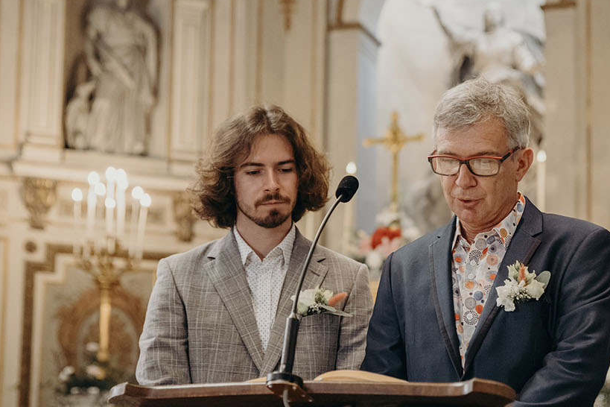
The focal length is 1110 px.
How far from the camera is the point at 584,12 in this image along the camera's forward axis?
7.83m

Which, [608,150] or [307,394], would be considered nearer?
[307,394]

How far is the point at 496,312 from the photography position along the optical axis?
7.43 feet

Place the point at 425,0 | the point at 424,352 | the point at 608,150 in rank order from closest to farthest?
the point at 424,352 < the point at 608,150 < the point at 425,0

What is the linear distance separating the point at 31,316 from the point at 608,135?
418 cm

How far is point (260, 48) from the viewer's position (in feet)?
28.1

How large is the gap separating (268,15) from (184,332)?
6295mm

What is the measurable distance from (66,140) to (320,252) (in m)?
5.69

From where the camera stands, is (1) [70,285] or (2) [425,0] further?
(2) [425,0]

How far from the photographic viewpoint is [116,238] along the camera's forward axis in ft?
23.3

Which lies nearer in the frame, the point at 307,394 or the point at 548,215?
the point at 307,394

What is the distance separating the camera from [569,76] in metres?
7.88

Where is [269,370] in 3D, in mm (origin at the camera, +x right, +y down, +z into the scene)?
(-80, 384, 2543)

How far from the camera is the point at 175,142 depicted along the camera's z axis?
834 centimetres

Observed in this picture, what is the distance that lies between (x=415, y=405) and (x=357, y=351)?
2.91 feet

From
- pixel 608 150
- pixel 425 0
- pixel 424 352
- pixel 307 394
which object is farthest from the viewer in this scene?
pixel 425 0

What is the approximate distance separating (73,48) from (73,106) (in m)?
0.47

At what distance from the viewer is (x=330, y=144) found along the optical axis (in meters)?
8.54

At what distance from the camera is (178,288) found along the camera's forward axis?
2.66 m

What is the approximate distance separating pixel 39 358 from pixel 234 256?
533 centimetres

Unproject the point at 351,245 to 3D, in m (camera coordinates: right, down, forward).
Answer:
(0.29, 0.26, 6.95)

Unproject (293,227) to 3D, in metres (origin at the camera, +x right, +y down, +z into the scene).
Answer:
(-0.03, 0.06, 2.85)

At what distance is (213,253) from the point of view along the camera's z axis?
2736 millimetres
